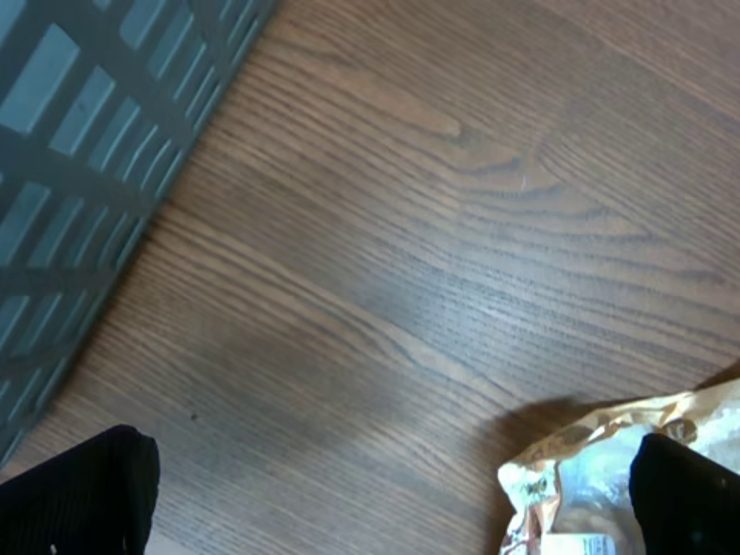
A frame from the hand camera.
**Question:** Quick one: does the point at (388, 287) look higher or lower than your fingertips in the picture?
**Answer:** The point at (388, 287) is higher in the picture.

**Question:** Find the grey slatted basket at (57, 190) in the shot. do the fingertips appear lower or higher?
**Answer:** The fingertips are lower in the shot.

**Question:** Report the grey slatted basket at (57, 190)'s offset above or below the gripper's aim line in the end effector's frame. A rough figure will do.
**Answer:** The up/down move of the end effector in its own frame that lines it up with the grey slatted basket at (57, 190) is 3 cm up.

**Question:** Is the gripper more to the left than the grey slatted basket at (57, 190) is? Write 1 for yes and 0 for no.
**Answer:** 0

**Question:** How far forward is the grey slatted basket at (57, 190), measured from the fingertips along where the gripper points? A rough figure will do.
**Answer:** Moving straight along its axis, the tool tip reaches the level of the grey slatted basket at (57, 190) after 8 cm.

